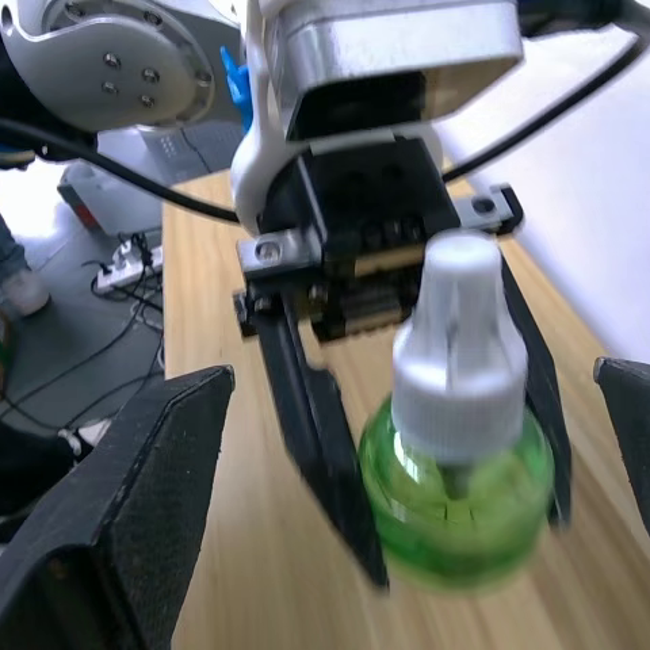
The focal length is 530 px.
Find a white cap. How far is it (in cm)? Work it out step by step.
Position in the image: (459, 355)
Opposite edges: (394, 345), (524, 348)
Span in pixels = √((524 - 394)² + (348 - 345)²) = 130 px
Physical span ≈ 2.5 cm
Distance from the camera = focal length × physical span / span in pixels = 530 × 2.5 / 130 = 10.2 cm
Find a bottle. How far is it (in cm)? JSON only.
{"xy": [462, 440], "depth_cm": 10.3}
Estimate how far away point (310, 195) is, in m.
0.138
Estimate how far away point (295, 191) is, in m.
0.145
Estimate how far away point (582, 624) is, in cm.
26.7
